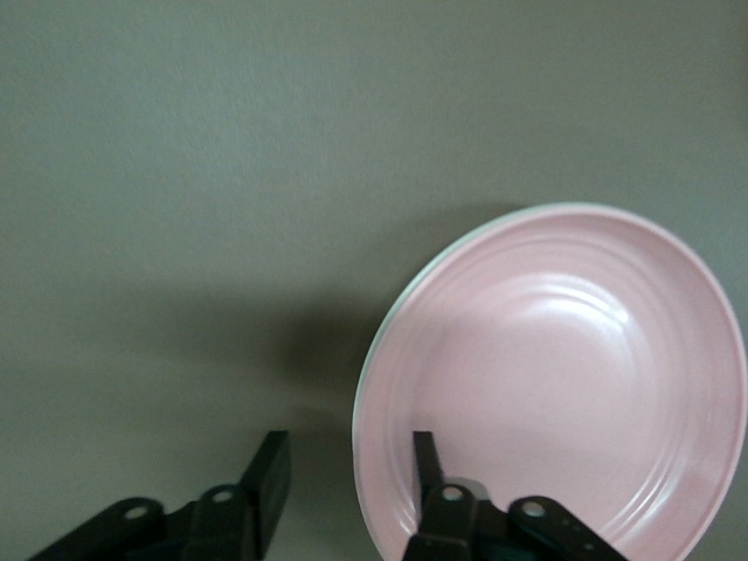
> teleop check: sideways distance from claw to the pink plate at (562, 385)? (in inches)
Right 4.0 inches.
> How far does the TCP still need to travel forward to reach the level of the pink plate at (562, 385)? (in inches)
~2.5 inches.
